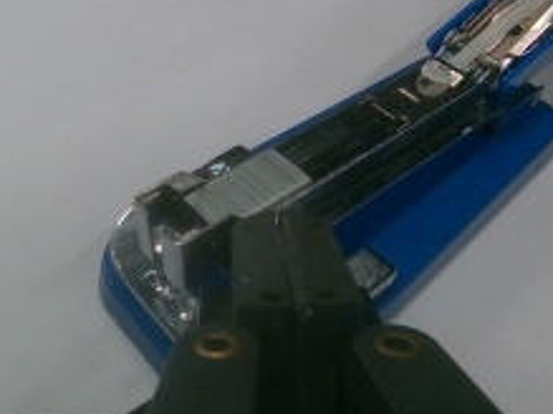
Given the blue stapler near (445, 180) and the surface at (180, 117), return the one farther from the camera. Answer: surface at (180, 117)
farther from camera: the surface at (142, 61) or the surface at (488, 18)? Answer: surface at (142, 61)
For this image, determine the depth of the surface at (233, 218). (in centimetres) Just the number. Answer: 8.9
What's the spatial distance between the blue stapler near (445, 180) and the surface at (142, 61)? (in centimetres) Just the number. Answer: 11.2
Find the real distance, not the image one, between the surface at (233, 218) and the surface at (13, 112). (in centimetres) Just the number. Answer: 11.9
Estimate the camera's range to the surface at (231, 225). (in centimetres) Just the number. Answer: 8.8
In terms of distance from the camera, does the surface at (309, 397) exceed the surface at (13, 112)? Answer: Nope
